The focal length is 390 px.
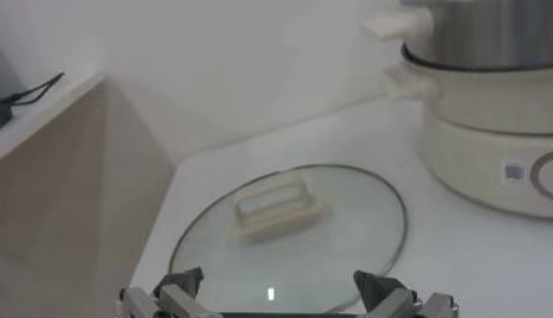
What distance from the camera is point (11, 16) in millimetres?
645

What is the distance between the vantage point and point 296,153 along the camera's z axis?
2.024 ft

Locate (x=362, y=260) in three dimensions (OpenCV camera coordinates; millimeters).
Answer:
(84, 98, 376)

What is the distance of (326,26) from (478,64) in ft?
1.26

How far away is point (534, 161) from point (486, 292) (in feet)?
0.37

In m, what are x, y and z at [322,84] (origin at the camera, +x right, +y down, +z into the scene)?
(0.081, -0.130, 0.702)

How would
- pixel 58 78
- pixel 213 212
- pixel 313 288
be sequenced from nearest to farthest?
1. pixel 313 288
2. pixel 213 212
3. pixel 58 78

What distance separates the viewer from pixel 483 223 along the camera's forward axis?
37.2 cm

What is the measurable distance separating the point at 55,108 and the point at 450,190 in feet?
1.69

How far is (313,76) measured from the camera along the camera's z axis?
0.69 meters

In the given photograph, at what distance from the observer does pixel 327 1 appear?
0.64 metres

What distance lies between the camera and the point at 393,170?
0.50 meters

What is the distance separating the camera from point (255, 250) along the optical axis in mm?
436

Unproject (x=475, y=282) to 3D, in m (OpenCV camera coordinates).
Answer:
(0.165, 0.103, 0.321)

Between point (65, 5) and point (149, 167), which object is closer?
point (65, 5)

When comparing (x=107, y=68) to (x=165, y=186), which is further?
(x=165, y=186)

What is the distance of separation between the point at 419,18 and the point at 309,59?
0.35m

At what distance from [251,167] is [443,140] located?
1.025 ft

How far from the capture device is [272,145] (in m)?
0.67

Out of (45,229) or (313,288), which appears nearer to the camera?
(313,288)

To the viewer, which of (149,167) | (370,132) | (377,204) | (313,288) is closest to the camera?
(313,288)

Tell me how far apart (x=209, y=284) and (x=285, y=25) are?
43.9 cm

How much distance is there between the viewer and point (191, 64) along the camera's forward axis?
2.239ft
